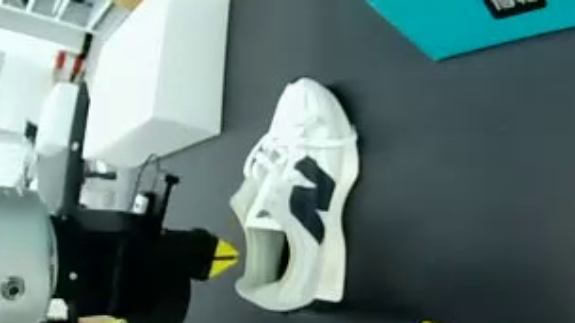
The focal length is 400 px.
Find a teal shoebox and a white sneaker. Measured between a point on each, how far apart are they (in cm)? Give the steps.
Teal shoebox: pixel (496, 8), depth ≈ 29.9 cm
White sneaker: pixel (300, 172), depth ≈ 45.4 cm
Gap across the image ≈ 22.8 cm
Depth gap = 45.4 - 29.9 = 15.5 cm
Total distance = sqrt(gap across the image^2 + depth gap^2) = sqrt(22.8^2 + 15.5^2) = 27.6 cm
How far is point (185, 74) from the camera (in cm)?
66.3
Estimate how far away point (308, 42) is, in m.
0.576
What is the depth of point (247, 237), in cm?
47.6
